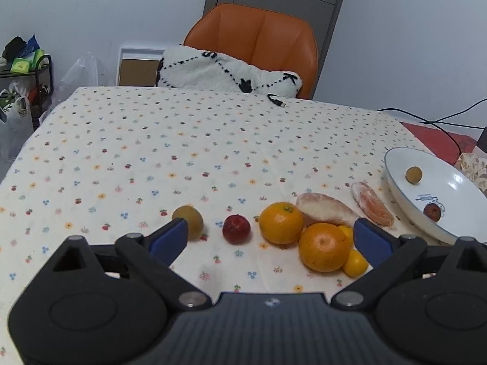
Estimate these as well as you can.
For the dark red fruit @ (235, 227), the width is 0.9 in.
Depth comparison of the white plate @ (467, 211) and the dark red fruit @ (235, 227): the farther is the white plate.
